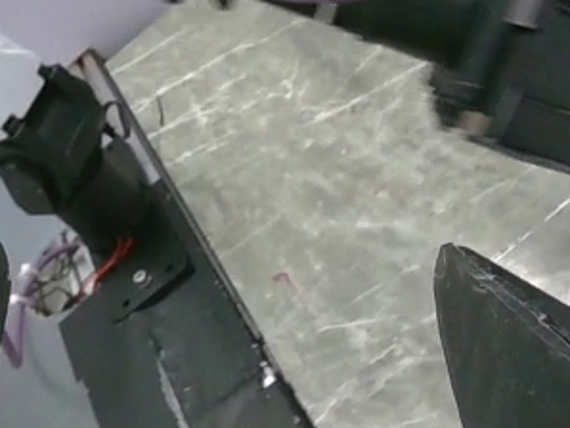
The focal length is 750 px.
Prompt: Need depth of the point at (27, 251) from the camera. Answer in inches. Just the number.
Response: 25.9

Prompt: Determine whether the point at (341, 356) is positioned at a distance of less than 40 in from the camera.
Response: yes

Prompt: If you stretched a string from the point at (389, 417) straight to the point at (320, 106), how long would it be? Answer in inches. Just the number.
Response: 10.1

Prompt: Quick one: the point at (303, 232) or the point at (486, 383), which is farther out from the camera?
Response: point at (303, 232)

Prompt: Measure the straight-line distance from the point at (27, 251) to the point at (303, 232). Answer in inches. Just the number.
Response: 11.2

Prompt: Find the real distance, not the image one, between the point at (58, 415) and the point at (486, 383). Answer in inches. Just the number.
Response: 17.9

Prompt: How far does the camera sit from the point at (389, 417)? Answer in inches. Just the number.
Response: 15.9

